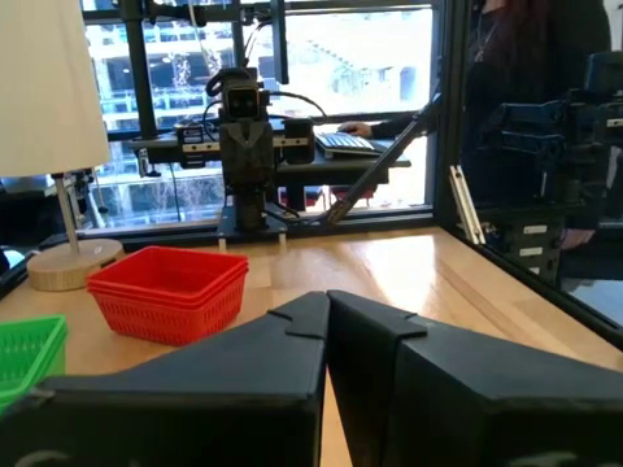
Someone directly behind the camera, looking where it looks, wants to face the red basket at (170, 304). Should they turn right or left? Left.
If the image were rotated by four quarter turns, would the red basket at (170, 304) sit on the right or left? Left.
